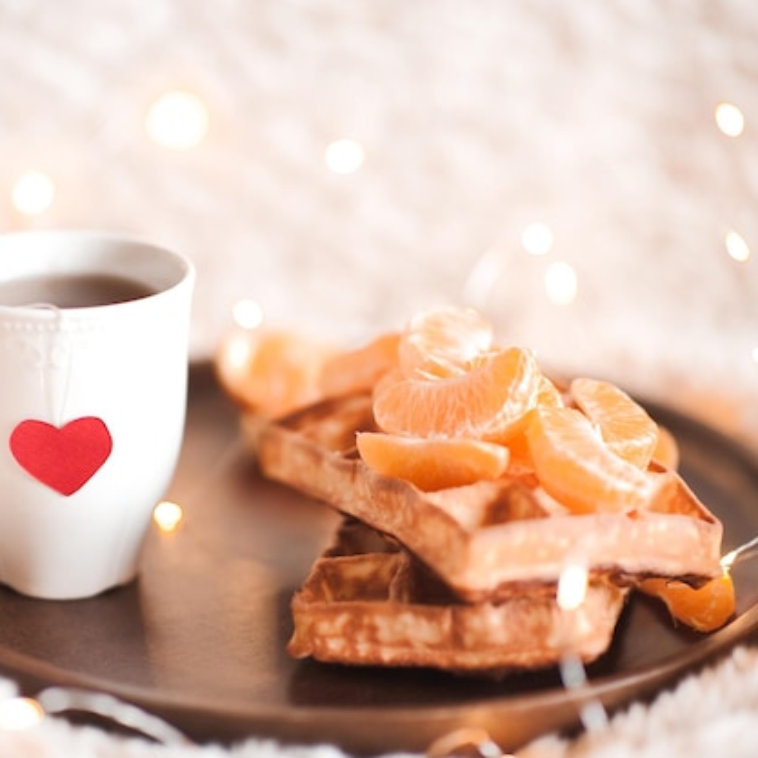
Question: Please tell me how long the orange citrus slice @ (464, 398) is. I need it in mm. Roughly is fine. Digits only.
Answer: 46

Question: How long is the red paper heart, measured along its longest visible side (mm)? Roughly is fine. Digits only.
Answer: 29

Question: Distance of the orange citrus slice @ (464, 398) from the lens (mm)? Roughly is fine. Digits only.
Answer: 569

